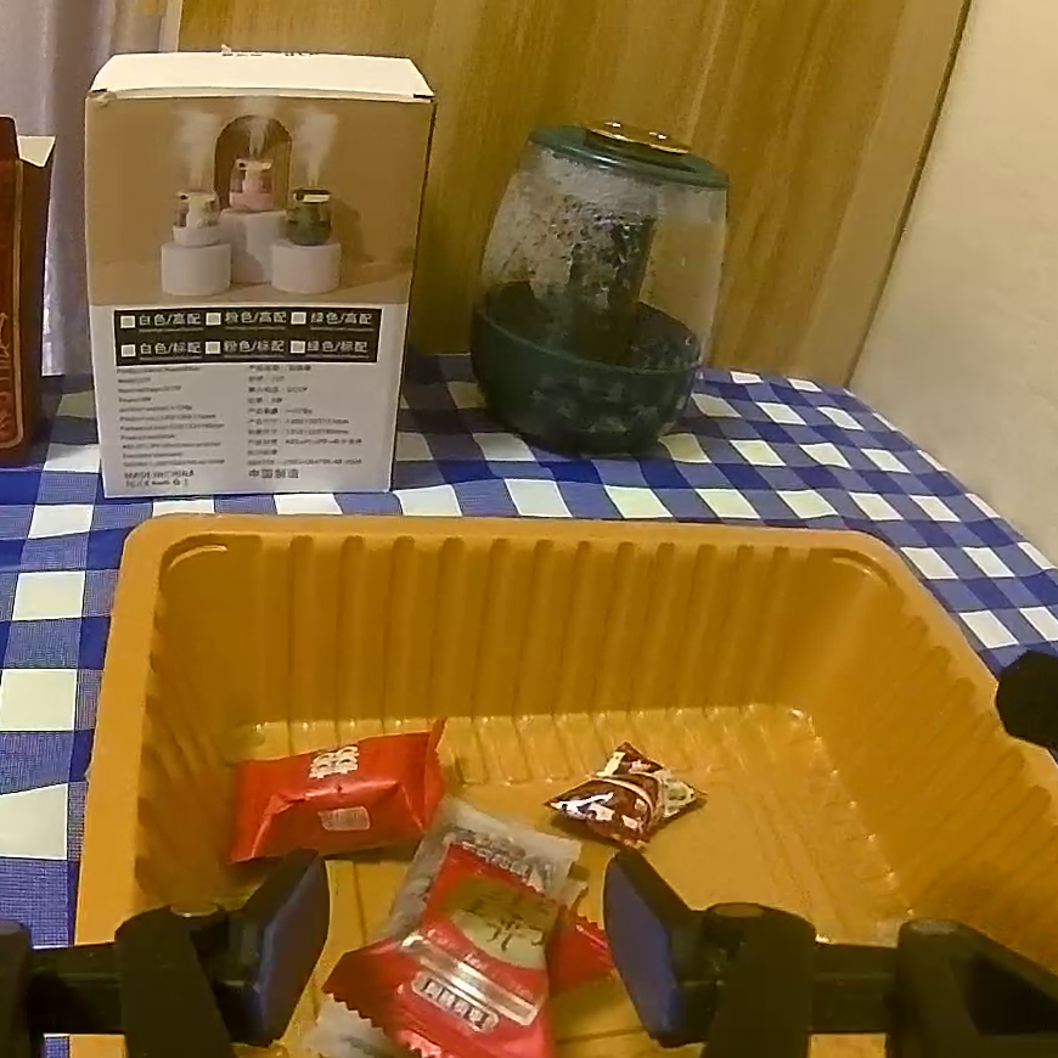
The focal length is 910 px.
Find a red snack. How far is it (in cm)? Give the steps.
Pixel: (369, 793)
Edge pixels: (234, 820), (442, 778)
Size in the image = √((442 − 234)² + (820 − 778)²) = 212 px
True size ≈ 6.0 cm
Distance = focal length × true size ÷ size in the image = 910 × 6.0 ÷ 212 = 25.8 cm
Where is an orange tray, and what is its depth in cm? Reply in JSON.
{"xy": [794, 673], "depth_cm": 33.1}
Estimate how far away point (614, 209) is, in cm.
38.1
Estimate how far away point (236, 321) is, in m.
0.338
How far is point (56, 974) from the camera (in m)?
0.086
